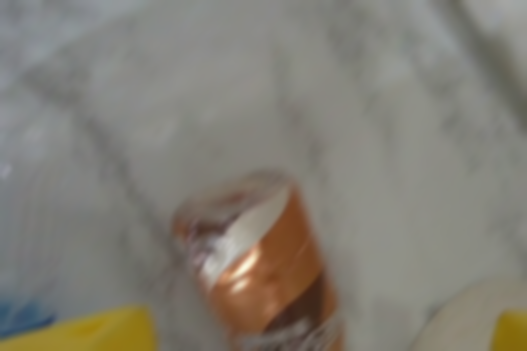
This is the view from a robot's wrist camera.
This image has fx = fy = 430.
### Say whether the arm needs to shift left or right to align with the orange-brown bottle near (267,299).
Left.

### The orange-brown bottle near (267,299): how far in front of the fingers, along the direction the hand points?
Roughly 6.0 centimetres.

